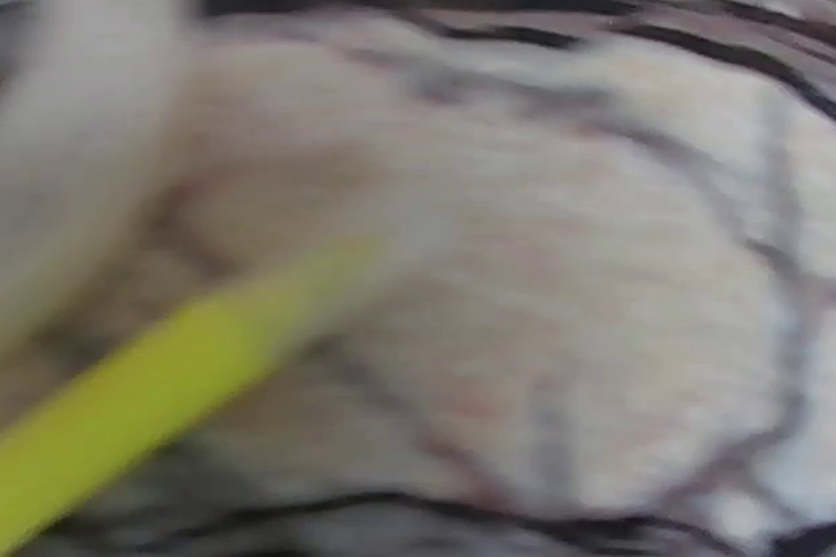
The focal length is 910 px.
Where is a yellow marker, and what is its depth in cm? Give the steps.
Position in the image: (38, 476)
Edge pixels: (38, 405), (98, 491)
Apparent size = √((98 − 38)² + (491 − 405)²) = 105 px
Physical size ≈ 1.6 cm
Depth = focal length × physical size ÷ apparent size = 910 × 1.6 ÷ 105 = 13.9 cm
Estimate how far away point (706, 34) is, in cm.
15.3
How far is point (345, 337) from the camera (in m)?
0.14
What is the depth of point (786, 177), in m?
0.15
